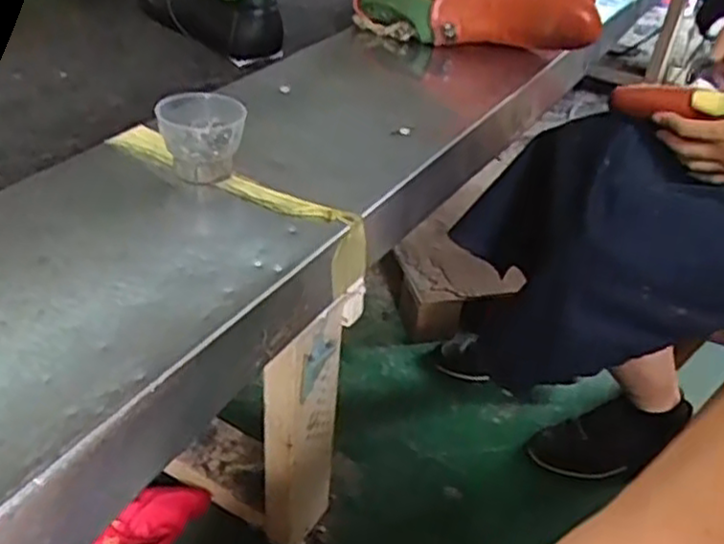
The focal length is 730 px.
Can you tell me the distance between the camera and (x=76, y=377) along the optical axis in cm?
39.2

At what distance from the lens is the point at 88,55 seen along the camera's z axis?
82.8cm

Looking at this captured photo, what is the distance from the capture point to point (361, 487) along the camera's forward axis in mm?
1176

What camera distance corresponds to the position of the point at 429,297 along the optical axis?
1429 mm

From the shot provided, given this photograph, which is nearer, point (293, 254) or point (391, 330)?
point (293, 254)

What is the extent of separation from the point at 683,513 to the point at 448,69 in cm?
62.2

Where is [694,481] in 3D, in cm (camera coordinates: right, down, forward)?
(12.6, 7.9, 27.8)

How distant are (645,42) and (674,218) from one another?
6.250ft

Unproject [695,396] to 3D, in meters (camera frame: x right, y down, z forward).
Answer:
(0.614, 0.230, 1.350)

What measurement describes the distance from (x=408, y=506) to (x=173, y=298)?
82.1 centimetres

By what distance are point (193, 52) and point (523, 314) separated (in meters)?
0.54

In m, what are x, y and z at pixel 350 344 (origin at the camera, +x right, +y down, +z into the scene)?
(-0.021, 0.140, 1.418)

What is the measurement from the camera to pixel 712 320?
35.47 inches

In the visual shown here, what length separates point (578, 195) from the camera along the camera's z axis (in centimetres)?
109.3

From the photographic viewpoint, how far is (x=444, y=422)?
1.29 metres

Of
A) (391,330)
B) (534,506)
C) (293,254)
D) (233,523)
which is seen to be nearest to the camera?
(293,254)

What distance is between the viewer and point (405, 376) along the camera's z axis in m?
1.36

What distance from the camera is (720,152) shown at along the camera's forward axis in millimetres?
874

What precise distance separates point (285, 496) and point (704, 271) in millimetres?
598

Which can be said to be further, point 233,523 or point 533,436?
point 533,436

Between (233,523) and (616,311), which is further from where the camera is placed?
(233,523)

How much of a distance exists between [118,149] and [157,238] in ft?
0.46

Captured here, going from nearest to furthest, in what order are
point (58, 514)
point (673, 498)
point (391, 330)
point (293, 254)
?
point (673, 498) < point (58, 514) < point (293, 254) < point (391, 330)
